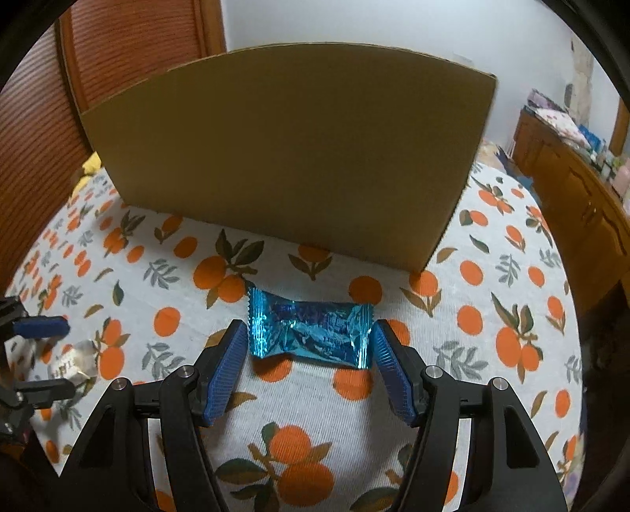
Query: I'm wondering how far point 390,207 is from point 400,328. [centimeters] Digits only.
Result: 6.6
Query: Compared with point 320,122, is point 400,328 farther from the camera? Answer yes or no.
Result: yes
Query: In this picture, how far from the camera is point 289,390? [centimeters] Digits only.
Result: 10.8
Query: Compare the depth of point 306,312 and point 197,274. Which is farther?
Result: point 197,274
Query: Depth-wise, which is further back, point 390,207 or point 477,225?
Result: point 477,225
